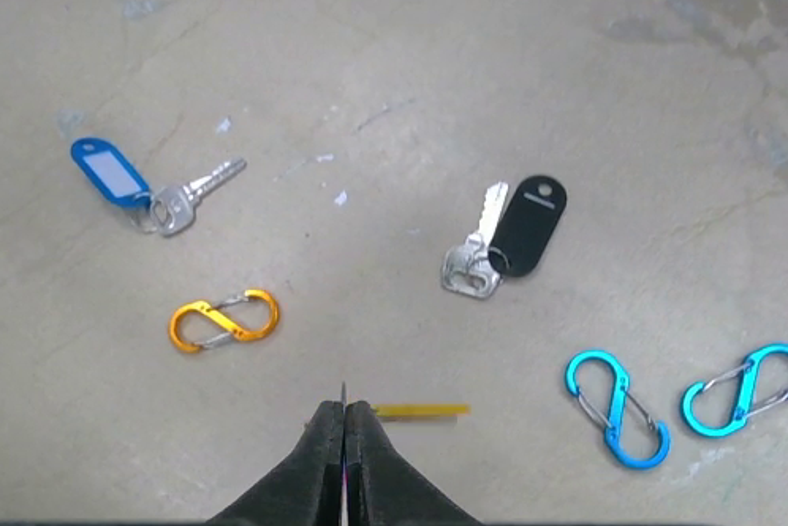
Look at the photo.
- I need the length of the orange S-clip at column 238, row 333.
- 2.1 in
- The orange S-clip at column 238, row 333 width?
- 0.8 in
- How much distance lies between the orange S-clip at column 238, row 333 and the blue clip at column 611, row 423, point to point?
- 6.3 in
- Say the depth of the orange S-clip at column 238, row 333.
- 11.0 in
